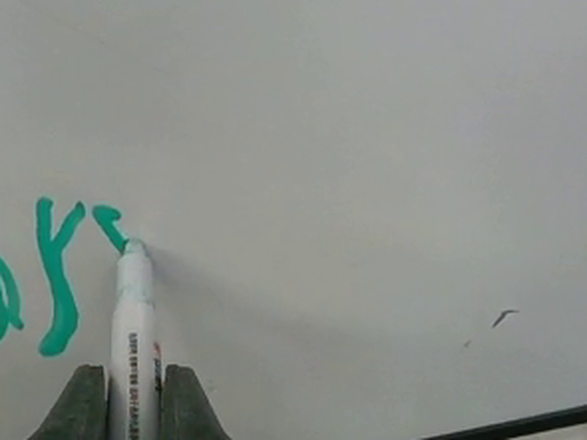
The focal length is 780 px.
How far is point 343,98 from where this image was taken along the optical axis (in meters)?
0.18

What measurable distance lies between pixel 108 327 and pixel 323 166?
0.220 ft

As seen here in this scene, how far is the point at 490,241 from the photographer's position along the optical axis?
0.20 metres

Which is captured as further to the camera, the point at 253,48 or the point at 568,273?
the point at 568,273

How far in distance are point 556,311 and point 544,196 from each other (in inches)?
1.25

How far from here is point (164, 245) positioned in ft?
0.61

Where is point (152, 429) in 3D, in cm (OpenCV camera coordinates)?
(-2.3, 3.3, 12.1)

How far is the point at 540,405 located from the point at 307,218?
0.08 meters

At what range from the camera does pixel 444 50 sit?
0.578 ft

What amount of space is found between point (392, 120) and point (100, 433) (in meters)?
0.10

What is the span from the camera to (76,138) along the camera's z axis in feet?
0.57

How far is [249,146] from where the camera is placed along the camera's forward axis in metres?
0.18

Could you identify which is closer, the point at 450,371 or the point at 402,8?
the point at 402,8

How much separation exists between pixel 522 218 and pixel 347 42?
60 mm

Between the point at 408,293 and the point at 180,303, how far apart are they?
0.06 meters

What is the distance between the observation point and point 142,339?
0.14 metres

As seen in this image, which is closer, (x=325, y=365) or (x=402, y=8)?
(x=402, y=8)

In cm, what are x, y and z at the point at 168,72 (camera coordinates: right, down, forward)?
(-2.8, -3.2, 17.1)

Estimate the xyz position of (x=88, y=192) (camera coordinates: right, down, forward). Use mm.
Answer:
(-48, -7, 180)

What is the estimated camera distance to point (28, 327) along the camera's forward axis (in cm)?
19.2

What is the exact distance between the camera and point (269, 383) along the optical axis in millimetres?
205
